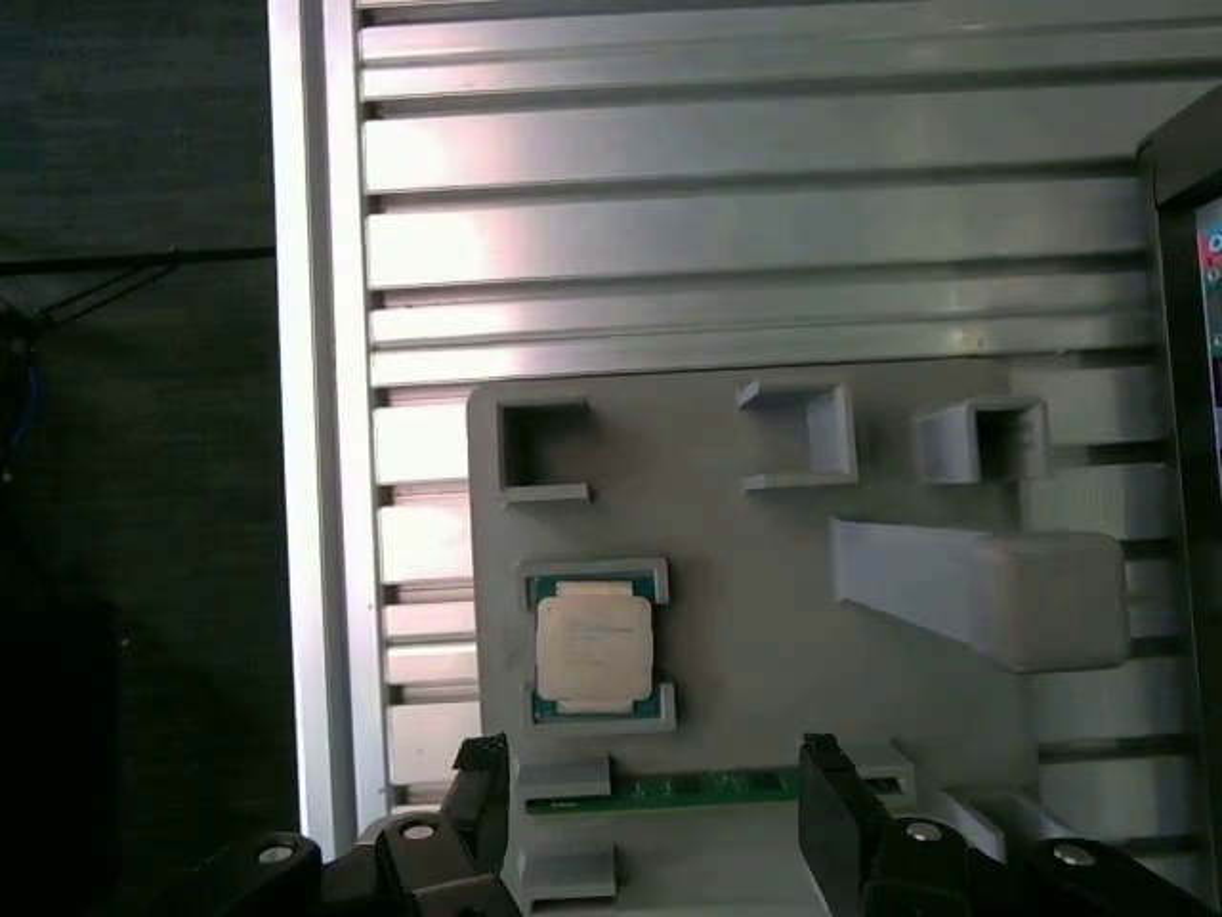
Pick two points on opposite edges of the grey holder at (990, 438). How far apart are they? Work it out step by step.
Actual span: about 4.8 cm
Edges: (914, 443), (1050, 435)
Apparent span = sqrt((1050 - 914)^2 + (443 - 435)^2) = 136 px
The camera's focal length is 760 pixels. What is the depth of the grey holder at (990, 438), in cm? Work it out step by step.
Depth = focal length * actual span / apparent span = 760 * 4.8 / 136 = 26.8 cm
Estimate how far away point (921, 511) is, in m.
0.302
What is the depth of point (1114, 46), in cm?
31.4
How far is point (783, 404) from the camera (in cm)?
28.9
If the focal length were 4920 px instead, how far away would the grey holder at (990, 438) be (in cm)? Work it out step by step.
Depth = focal length * actual span / apparent span = 4920 * 4.8 / 136 = 173.6 cm
